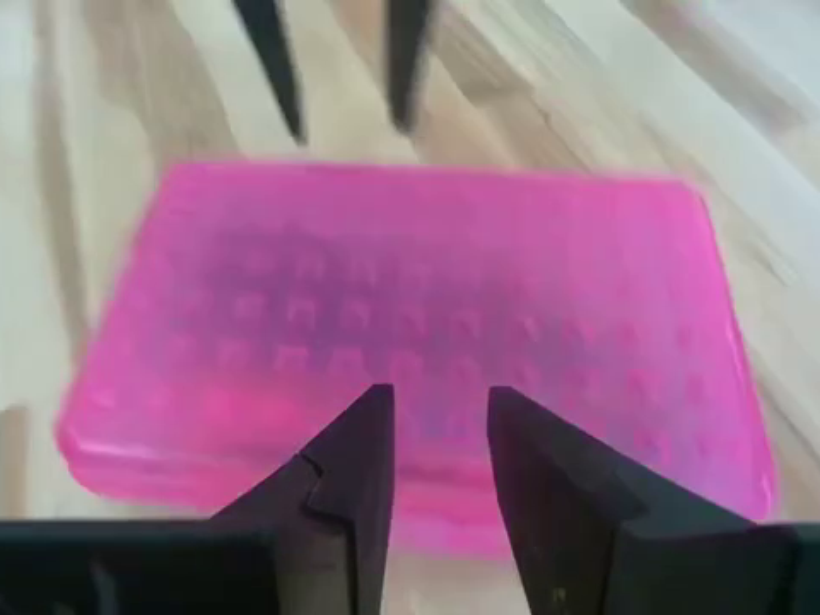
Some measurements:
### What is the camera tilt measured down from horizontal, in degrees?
60°

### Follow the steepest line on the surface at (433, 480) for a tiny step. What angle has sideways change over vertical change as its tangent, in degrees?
47°

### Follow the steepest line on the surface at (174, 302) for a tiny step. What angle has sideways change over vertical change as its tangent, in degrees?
89°

